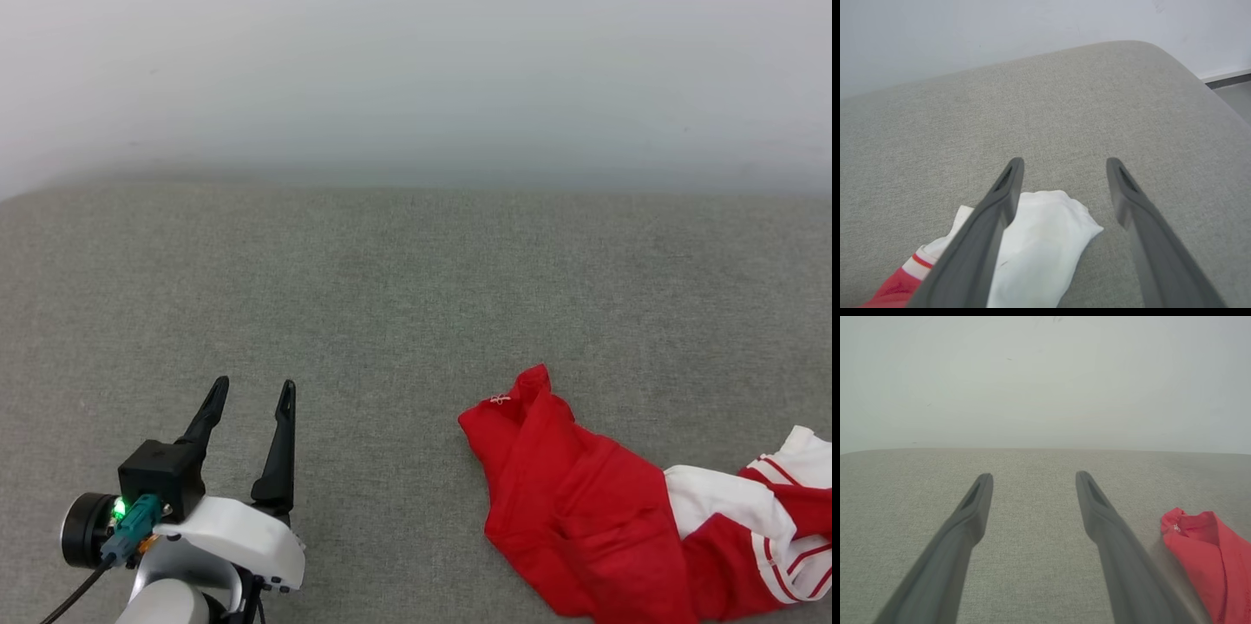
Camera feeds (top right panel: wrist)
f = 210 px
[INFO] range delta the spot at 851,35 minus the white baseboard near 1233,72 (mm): -217
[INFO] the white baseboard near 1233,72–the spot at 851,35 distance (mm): 1055
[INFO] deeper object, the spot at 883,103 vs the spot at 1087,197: spot at 883,103
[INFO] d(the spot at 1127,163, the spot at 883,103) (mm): 360
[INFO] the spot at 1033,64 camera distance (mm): 341
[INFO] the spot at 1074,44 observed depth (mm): 515
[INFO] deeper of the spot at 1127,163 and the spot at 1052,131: spot at 1052,131
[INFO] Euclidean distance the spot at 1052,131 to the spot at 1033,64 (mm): 164
